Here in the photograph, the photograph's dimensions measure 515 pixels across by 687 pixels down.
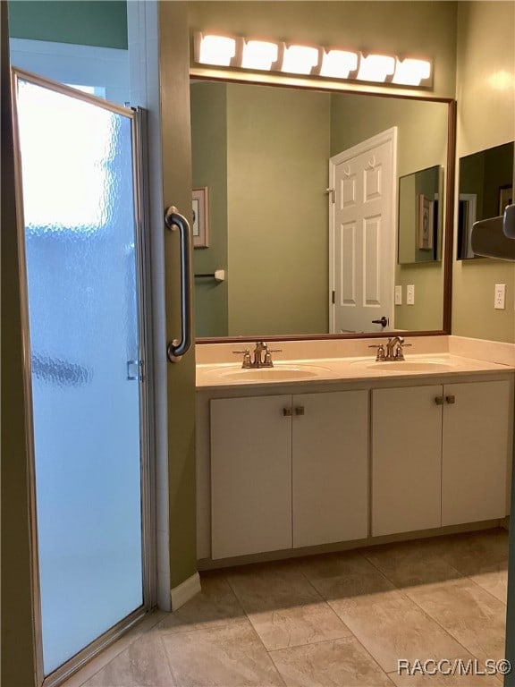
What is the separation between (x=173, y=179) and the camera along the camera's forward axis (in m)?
1.92

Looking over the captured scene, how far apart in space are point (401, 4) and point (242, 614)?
105 inches

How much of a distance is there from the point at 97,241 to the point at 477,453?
1.77 meters

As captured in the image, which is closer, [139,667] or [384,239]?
[139,667]

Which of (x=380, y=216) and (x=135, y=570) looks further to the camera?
(x=380, y=216)

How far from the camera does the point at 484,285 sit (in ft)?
9.17

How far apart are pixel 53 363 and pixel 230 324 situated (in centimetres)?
114

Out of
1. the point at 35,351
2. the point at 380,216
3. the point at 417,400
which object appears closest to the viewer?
the point at 35,351

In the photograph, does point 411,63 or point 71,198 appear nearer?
point 71,198

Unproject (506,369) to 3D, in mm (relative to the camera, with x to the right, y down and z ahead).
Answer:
(1047, 111, 2539)

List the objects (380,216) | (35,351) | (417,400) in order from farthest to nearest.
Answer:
(380,216), (417,400), (35,351)

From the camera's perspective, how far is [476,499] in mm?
2566

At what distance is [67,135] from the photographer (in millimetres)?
1656

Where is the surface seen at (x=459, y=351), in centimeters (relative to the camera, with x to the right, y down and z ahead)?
(98, 4, 294)

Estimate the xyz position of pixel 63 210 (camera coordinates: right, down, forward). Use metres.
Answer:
(-0.53, -0.36, 1.65)

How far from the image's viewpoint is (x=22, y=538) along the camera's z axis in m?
1.10

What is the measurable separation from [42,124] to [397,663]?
5.84ft

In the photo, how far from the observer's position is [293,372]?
257 centimetres

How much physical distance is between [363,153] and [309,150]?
269 millimetres

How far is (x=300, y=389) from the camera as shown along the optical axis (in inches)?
89.7

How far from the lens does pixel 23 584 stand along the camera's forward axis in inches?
42.7

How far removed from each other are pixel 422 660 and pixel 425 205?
6.58 ft

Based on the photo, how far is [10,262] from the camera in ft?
3.59
